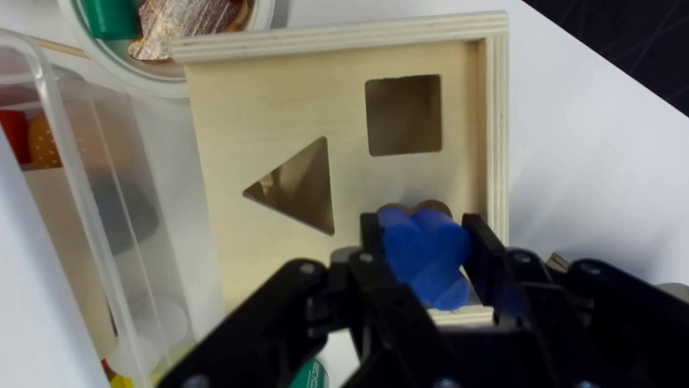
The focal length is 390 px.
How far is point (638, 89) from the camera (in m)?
0.302
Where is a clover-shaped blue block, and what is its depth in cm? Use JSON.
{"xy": [427, 247], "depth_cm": 15.8}
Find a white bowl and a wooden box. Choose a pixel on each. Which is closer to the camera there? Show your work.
White bowl: at (156, 78), depth: about 28.7 cm
Wooden box: at (350, 113), depth: about 17.6 cm
Compare the depths: 17.6 < 28.7
Closer: wooden box
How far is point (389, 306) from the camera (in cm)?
9.5
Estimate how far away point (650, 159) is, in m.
0.316
